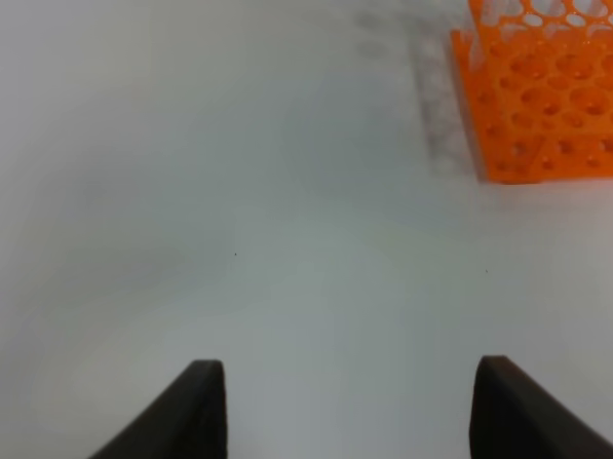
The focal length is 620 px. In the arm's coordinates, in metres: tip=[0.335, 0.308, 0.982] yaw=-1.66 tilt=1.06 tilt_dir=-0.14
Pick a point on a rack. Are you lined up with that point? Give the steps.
Rack: pixel (560, 103)
Spot straight below the gripper: below the picture
Offset right in the picture ≈ 0.184 m
Offset up in the picture ≈ 0.318 m
Picture right, in the arm's axes = (cos(yaw), sin(yaw)) = (cos(-1.66), sin(-1.66)) = (-0.089, -0.996)
Picture up, in the arm's axes = (-sin(yaw), cos(yaw)) = (0.996, -0.089)
Move = offset right · picture right + offset up · picture up = 0.184 · (-0.089, -0.996) + 0.318 · (0.996, -0.089) = (0.300, -0.212) m
Goal = tip + move = (0.335, 0.308) + (0.300, -0.212) = (0.635, 0.096) m
Length of the move = √(0.300² + (-0.212)²) = 0.367 m
Lined up (within 0.02 m)? 0.367 ≥ 0.02, so no
